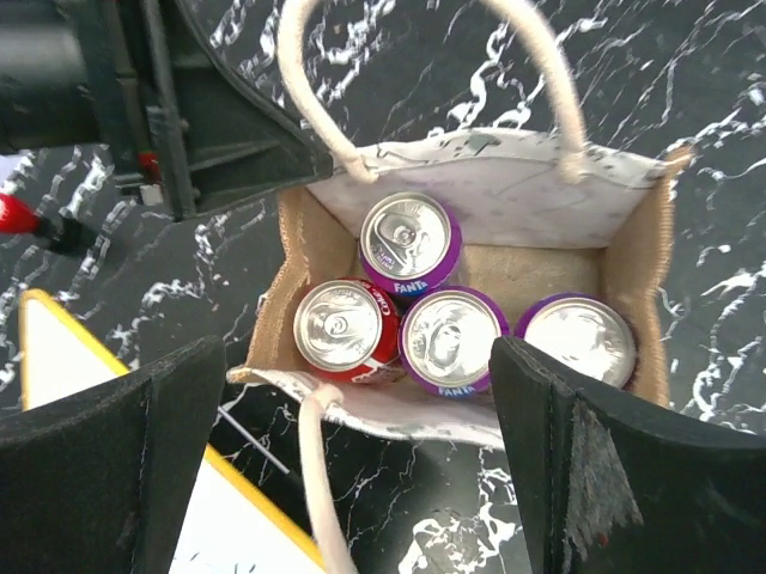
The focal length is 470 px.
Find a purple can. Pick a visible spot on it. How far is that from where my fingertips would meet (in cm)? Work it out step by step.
Where the fingertips would meet: pixel (358, 344), depth ~ 14.9 cm
Purple can: pixel (450, 329), depth ~ 26.2 cm
Ahead = object depth - fingertip depth = 26.2 - 14.9 = 11.3 cm
Right of the fingertips ~ 4.5 cm
Down from the fingertips ~ 0.4 cm
Total distance = sqrt(ahead**2 + right**2 + down**2) = sqrt(11.3**2 + 4.5**2 + 0.4**2) = 12.2 cm
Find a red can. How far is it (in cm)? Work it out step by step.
Location: (347, 317)
Opposite edges: (295, 335), (397, 328)
Size in the image = sqrt((397 - 295)**2 + (335 - 328)**2) = 102 px
True size ~ 6.0 cm
Depth = focal length * true size / size in the image = 470 * 6.0 / 102 = 27.6 cm
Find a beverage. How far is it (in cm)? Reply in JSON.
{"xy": [572, 328], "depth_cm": 24.6}
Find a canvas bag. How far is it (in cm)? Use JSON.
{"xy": [559, 212], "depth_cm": 29.4}
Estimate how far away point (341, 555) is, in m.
0.171
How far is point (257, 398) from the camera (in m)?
0.402
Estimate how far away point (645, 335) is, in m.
0.212
